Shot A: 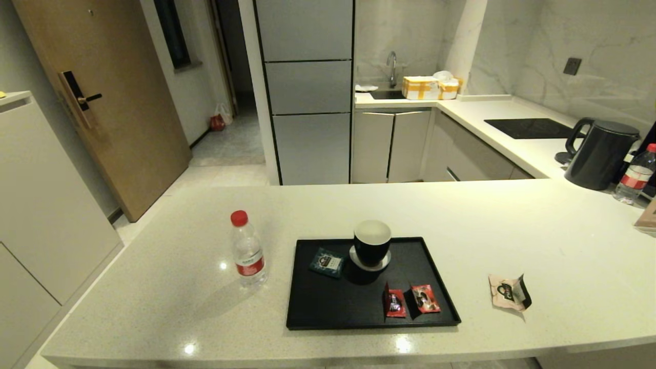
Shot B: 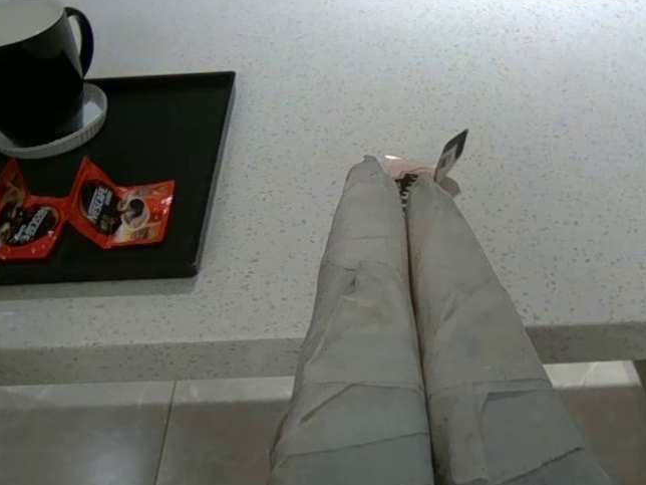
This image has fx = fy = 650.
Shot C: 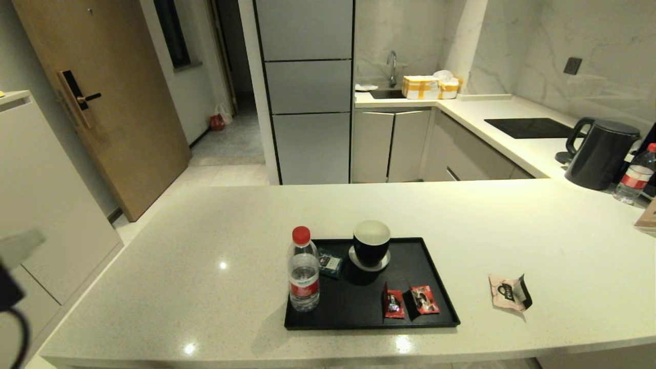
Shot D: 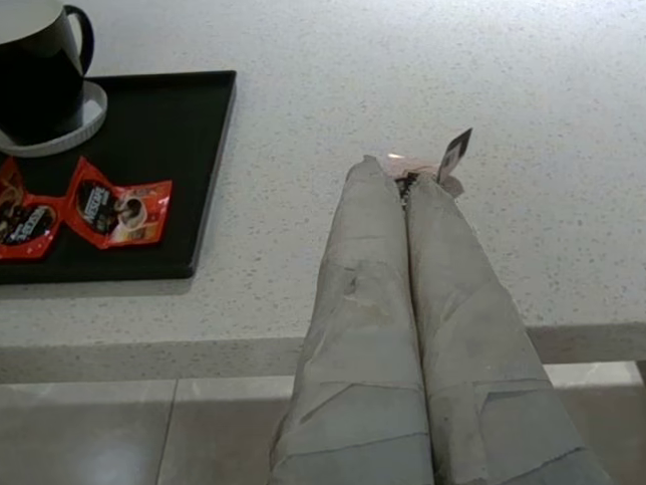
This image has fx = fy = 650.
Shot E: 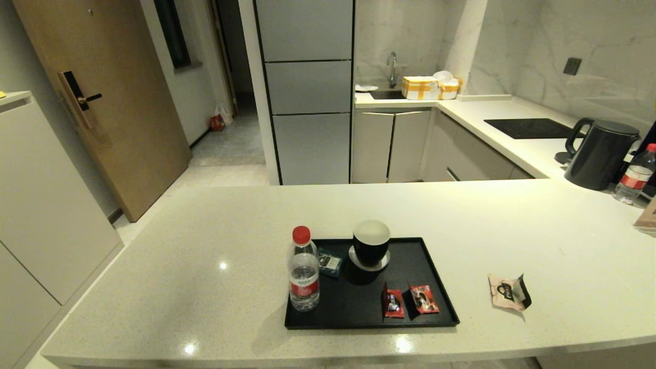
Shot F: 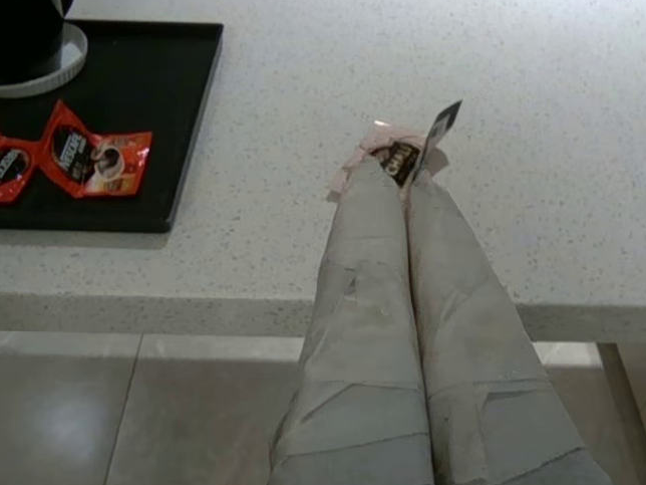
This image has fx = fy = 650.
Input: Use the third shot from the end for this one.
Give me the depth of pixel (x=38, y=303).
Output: 16.0 in.
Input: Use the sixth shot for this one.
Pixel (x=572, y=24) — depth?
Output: 23.4 in.
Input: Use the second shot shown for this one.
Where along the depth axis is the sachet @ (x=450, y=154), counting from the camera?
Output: 17.4 in.
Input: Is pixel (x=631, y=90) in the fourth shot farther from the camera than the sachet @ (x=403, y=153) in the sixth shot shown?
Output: Yes.
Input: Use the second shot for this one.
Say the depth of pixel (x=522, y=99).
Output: 21.4 in.
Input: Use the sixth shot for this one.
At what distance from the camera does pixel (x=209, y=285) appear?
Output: 14.7 in.
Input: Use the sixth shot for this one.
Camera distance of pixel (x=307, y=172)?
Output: 17.6 in.
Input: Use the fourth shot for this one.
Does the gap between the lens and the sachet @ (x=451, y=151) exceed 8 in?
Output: Yes.
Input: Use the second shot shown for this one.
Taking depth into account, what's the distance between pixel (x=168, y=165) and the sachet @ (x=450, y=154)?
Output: 8.5 in.
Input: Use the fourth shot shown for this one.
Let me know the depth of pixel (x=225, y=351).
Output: 14.8 in.
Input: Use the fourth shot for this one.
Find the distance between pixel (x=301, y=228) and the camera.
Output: 17.4 in.
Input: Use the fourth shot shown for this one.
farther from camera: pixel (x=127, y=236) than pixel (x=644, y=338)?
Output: Yes.
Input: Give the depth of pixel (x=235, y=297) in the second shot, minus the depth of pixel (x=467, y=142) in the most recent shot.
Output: -2.7 in.
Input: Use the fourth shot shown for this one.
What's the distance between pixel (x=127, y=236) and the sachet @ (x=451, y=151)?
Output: 8.8 in.
